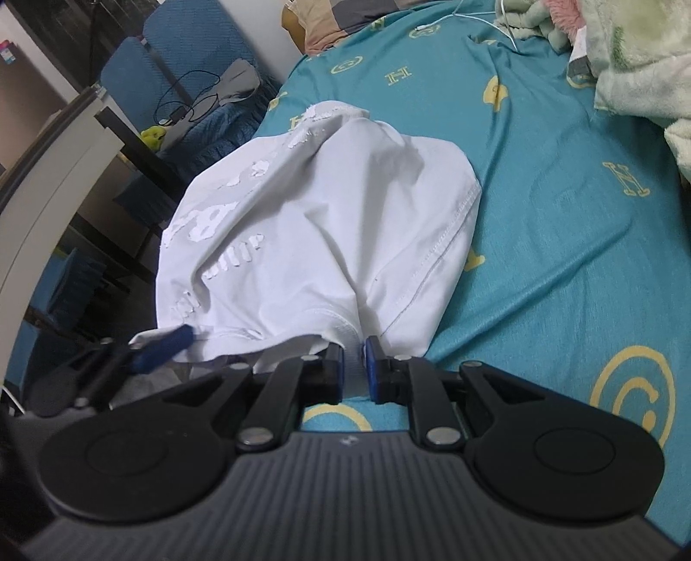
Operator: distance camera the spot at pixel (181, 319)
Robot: 0.228 m
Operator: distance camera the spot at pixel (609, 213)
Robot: 0.194 m
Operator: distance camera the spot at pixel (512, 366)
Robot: 0.170 m
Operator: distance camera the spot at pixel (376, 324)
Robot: 0.186 m
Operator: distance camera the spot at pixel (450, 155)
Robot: 0.260 m
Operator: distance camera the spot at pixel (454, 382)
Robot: 0.086 m
